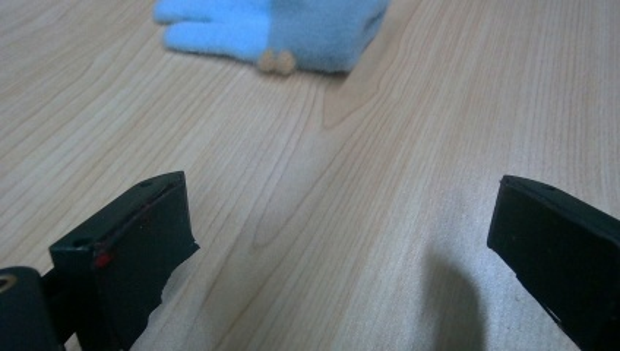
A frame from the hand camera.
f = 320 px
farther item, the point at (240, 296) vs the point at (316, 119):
point at (316, 119)
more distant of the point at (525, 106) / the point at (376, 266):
point at (525, 106)
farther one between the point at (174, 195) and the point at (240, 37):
point at (240, 37)
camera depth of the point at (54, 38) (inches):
7.0
